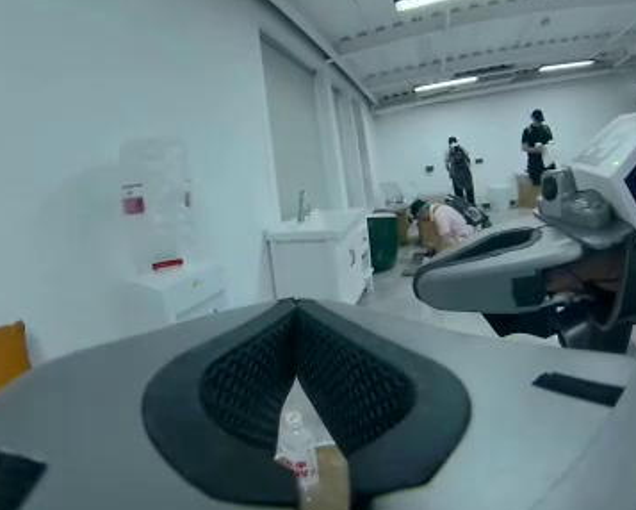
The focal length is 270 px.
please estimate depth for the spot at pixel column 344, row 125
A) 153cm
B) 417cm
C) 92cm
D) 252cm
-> B)
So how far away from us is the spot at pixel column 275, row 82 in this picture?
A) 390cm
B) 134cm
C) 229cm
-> C)
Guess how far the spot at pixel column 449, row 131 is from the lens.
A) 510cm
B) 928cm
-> A)
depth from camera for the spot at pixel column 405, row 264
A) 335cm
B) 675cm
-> A)
